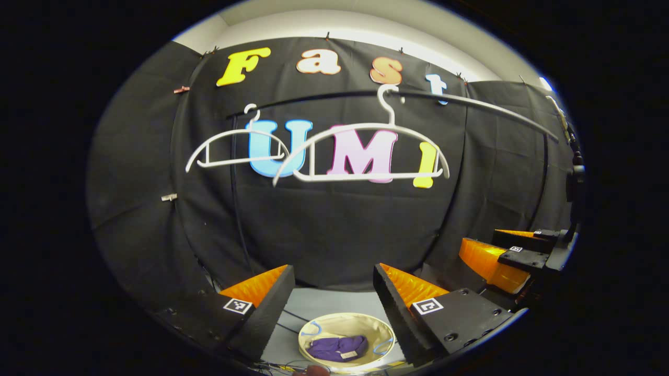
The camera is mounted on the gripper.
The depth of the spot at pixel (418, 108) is 75.4 cm.
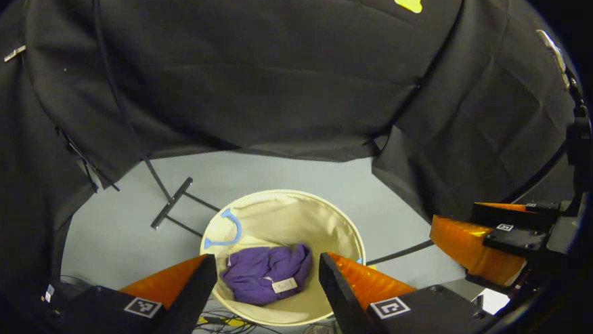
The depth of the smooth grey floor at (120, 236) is 64.7 cm.
